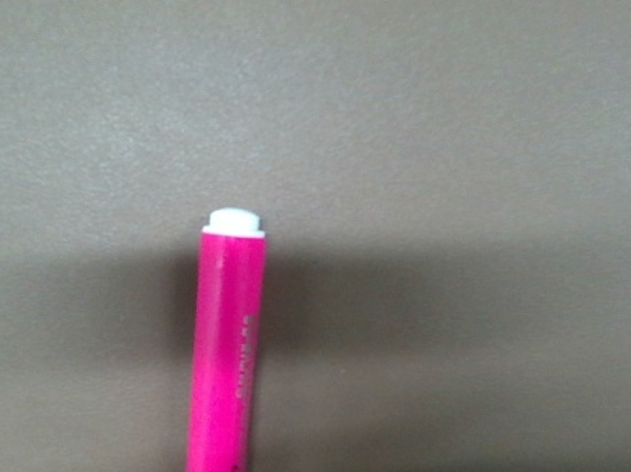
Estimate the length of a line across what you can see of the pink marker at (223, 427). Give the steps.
Real size ≈ 1.6 cm
Edge pixels: (189, 425), (250, 429)
Size in pixels = √((250 - 189)² + (429 - 425)²) = 61 px
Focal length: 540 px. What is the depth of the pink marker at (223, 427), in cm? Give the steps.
Depth = focal length × real size / size in pixels = 540 × 1.6 / 61 = 14.2 cm
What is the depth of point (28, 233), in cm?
12.6
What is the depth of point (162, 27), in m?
0.117
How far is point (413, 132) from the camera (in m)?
0.125
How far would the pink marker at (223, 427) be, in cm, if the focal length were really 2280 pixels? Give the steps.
Depth = focal length × real size / size in pixels = 2280 × 1.6 / 61 = 59.8 cm
